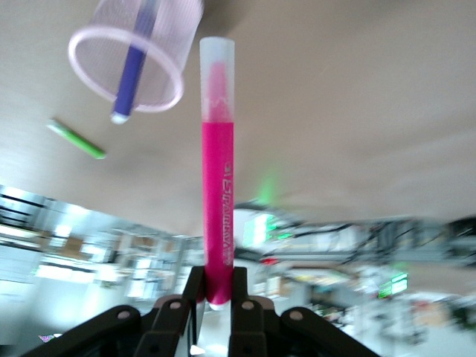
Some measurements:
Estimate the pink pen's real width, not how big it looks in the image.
14 mm
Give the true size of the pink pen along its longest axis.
125 mm
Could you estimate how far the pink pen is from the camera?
128 mm
